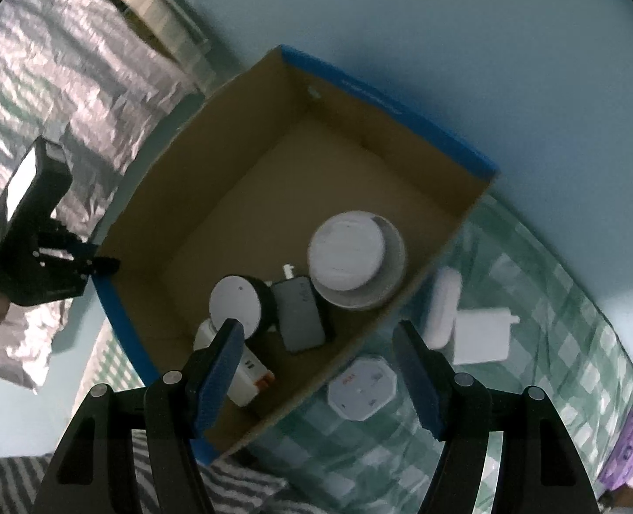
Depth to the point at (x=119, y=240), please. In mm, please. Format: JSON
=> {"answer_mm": 213}
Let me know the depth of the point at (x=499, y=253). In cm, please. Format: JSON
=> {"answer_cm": 24.1}
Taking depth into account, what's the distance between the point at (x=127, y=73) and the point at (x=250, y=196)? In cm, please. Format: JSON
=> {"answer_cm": 34.6}
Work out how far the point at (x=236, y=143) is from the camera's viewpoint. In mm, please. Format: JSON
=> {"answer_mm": 257}
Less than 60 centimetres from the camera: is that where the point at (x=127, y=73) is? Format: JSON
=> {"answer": true}
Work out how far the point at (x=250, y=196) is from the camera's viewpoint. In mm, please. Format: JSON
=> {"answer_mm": 299}
